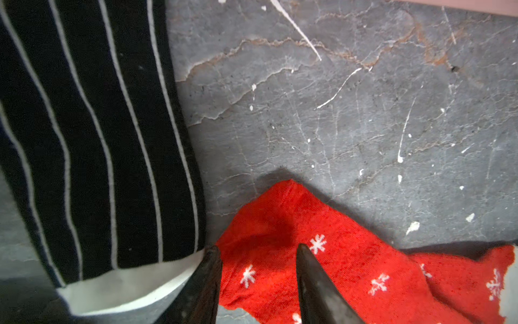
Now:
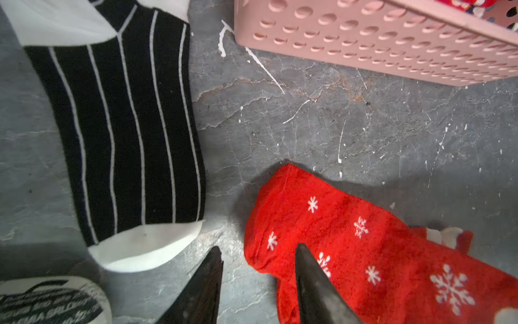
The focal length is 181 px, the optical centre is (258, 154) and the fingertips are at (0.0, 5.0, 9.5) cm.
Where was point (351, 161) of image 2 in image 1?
[418, 160]
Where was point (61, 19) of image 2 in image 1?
out of view
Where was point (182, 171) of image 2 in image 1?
[168, 189]
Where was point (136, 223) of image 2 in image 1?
[105, 268]
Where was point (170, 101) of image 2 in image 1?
[140, 84]
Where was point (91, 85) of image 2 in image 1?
[14, 62]
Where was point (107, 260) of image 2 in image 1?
[77, 310]
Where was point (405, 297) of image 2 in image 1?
out of view
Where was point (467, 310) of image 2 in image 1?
out of view
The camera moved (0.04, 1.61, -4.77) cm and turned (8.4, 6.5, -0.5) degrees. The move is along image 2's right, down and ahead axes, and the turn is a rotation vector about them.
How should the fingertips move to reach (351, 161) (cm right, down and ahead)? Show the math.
Same point in image 1: (418, 160)
Lens distortion: small
Without the rotation = (418, 160) rotated by (-8.4, -6.5, 0.5) degrees = (387, 186)
Parallax in x = 387 - 351 = 36 px
Pixels from centre = 387 - 258 = 129 px
Depth = (focal length * move right - pixels from centre * move ahead) / parallax = (181 * 0.04 - 129 * (-4.77)) / 36 = (7.24 - (-615.33)) / 36 = 622.57 / 36 = 17.3 cm
Right of the camera = (x - centre x) * depth / focal length = (351 - 258) * 17.3 / 181 = 8.9 cm
Down from the camera = (y - centre y) * depth / focal length = (161 - 154) * 17.3 / 181 = 0.7 cm
From the fingertips = (right, down, depth) - fingertips = (8.9, 0.7, 17.3) - (0.0, 5.0, 9.5) = (8.9, -4.3, 7.8) cm
Is that point where the fingertips would close? no
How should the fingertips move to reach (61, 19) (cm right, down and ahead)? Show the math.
Same point in image 1: out of view, so can't triangulate
Depth by eye: about 10.6 cm
Right of the camera: about -11.6 cm
Down from the camera: about -7.4 cm
From the fingertips = (right, down, depth) - fingertips = (-11.6, -7.4, 10.6) - (0.0, 5.0, 9.5) = (-11.6, -12.4, 1.1) cm
Is that point where the fingertips would close? no
